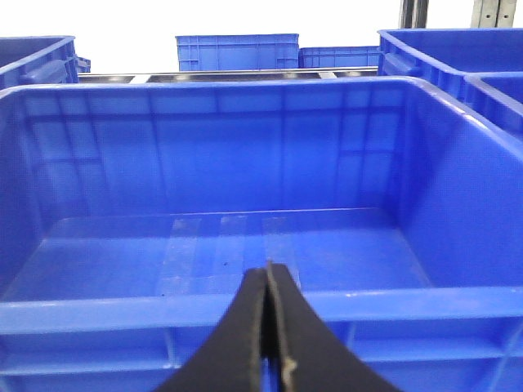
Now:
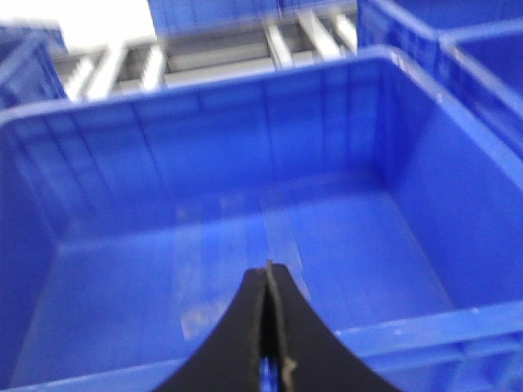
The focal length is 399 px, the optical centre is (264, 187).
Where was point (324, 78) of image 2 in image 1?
[345, 98]
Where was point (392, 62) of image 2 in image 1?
[417, 85]
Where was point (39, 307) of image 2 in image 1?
[5, 295]
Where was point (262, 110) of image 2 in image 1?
[279, 124]
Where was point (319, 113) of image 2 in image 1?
[336, 136]
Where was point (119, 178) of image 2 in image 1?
[121, 176]
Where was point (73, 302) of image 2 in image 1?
[43, 295]
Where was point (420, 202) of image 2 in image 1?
[437, 233]
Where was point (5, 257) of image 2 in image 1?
out of view
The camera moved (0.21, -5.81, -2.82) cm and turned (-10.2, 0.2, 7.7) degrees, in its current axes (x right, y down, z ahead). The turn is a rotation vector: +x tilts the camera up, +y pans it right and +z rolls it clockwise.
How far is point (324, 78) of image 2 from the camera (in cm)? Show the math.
In image 1: (345, 98)
Lens distortion: small
Corrected for the turn = (345, 98) rotated by (10.2, -0.2, -7.7) degrees = (330, 9)
Shift in y = 9 − 78 = -69 px
Pixels from centre = 9 − 187 = -178 px
Depth = (focal length × move down − pixels from centre × move ahead) / shift = (399 × (-5.81) − (-178) × (-2.82)) / (-69) = (-2318.19 − 501.96) / (-69) = -2820.15 / (-69) = 40.9 cm
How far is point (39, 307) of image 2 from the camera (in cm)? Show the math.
In image 1: (5, 295)
Lens distortion: small
Corrected for the turn = (5, 295) rotated by (10.2, -0.2, -7.7) degrees = (25, 254)
Shift in y = 254 − 307 = -53 px
Pixels from centre = 254 − 187 = 67 px
Depth = (focal length × move down − pixels from centre × move ahead) / shift = (399 × (-5.81) − 67 × (-2.82)) / (-53) = (-2318.19 − (-188.94)) / (-53) = -2129.25 / (-53) = 40.2 cm
